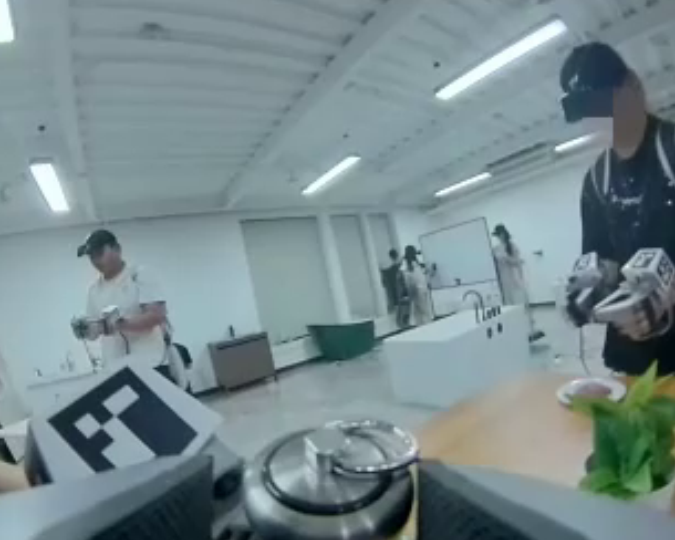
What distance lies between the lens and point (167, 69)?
1987 millimetres

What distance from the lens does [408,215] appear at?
5331 mm

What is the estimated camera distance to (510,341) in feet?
9.775

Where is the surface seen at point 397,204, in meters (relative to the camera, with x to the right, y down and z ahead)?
(0.967, -1.055, 5.347)

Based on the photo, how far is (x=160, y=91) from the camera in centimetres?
218.0

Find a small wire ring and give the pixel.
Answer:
[348,443]

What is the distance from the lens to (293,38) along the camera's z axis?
2.079 metres

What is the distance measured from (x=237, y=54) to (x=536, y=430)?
8.551 ft

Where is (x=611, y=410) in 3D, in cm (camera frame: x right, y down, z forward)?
(31.1, 15.1, 30.1)

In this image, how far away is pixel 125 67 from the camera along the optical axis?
180.2 cm

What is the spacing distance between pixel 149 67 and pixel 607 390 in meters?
2.803

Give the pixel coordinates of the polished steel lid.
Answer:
(326, 501)

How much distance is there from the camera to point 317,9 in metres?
1.863

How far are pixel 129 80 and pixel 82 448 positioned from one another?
8.828 feet

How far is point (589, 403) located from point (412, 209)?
5223mm

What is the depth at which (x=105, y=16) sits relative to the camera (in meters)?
1.362
